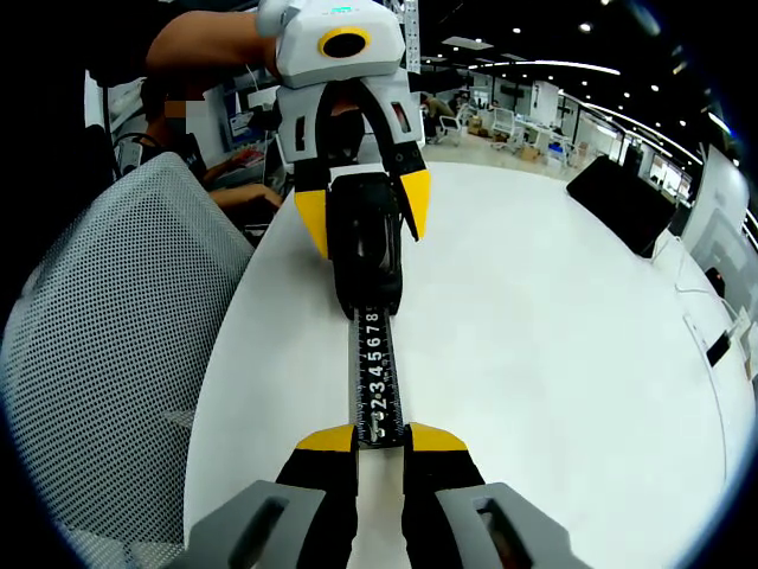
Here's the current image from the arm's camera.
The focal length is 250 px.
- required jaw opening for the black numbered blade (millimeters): 22
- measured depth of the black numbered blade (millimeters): 127
